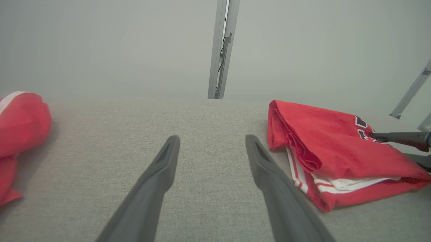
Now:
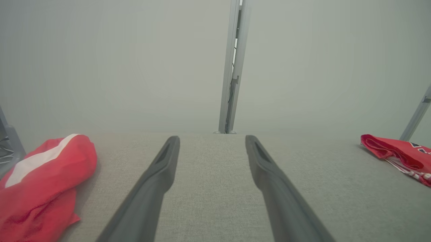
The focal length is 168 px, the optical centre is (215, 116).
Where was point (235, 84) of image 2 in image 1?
[228, 44]
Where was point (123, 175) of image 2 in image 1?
[85, 142]
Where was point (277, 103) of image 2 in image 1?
[273, 68]
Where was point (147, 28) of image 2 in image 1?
out of view
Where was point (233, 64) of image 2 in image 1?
[225, 19]
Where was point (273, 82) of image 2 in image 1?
[269, 45]
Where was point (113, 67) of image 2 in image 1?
[82, 20]
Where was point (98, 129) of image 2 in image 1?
[72, 95]
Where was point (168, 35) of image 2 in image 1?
out of view
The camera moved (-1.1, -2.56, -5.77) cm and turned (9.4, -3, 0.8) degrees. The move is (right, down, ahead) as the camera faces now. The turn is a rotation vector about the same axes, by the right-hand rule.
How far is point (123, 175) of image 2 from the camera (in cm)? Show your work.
Same point in image 1: (85, 142)
Lens distortion: small
Corrected for the turn = (85, 142) rotated by (-9.4, 3, -0.8) degrees = (94, 171)
Parallax in x = 94 - 123 = -29 px
Pixels from centre = 94 - 215 = -121 px
Depth = (focal length × move right - pixels from centre × move ahead) / parallax = (168 × (-1.1) - (-121) × (-5.77)) / (-29) = (-184.8 - 698.17) / (-29) = -882.97 / (-29) = 30.4 cm
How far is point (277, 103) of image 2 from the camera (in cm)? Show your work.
Same point in image 1: (273, 68)
Lens distortion: small
Corrected for the turn = (273, 68) rotated by (-9.4, 3, -0.8) degrees = (280, 95)
Parallax in y = 95 - 103 = -8 px, too small to triangulate
Depth by eye ≈ 76.7 cm
